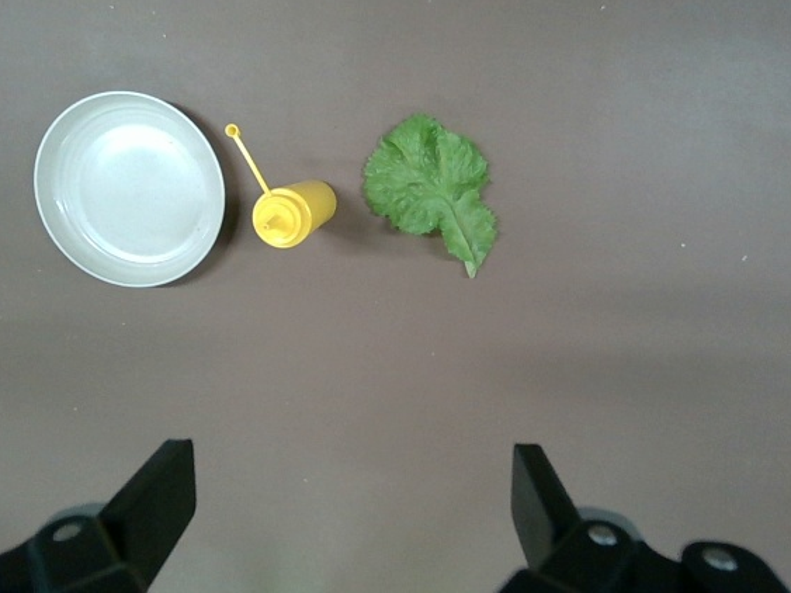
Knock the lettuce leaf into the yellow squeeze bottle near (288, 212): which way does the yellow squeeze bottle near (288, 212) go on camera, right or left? left
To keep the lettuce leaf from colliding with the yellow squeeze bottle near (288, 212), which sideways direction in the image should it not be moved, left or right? left
